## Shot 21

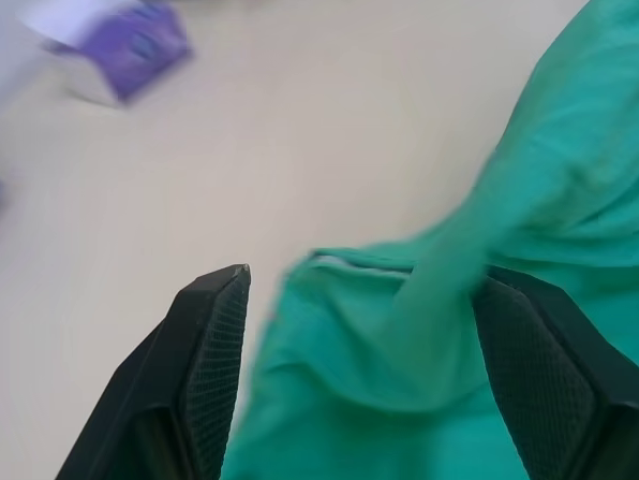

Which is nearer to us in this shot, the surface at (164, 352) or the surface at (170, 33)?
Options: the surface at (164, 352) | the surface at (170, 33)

the surface at (164, 352)

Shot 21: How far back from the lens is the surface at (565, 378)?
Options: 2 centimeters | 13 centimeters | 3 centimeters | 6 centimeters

6 centimeters

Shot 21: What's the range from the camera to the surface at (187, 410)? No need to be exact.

6 centimeters.

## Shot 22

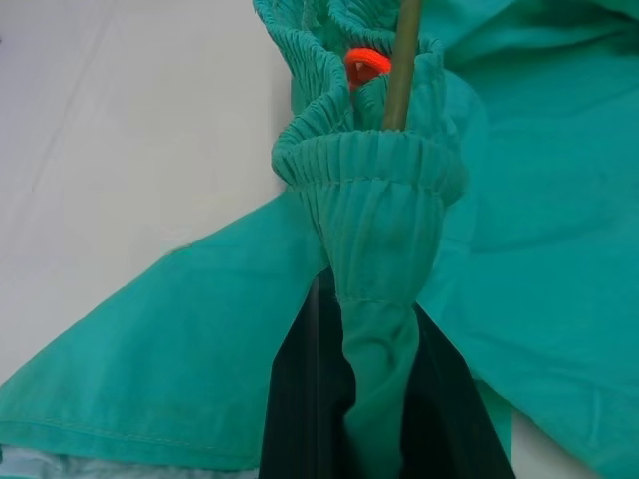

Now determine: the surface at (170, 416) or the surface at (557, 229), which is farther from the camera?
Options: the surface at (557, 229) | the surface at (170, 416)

the surface at (557, 229)

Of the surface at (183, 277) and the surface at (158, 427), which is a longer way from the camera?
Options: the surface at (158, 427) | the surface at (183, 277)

the surface at (183, 277)

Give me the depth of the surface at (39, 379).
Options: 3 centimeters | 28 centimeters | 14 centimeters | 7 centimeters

14 centimeters

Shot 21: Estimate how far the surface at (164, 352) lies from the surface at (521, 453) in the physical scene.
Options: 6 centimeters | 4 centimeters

6 centimeters

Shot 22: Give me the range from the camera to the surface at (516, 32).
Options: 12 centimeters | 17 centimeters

17 centimeters

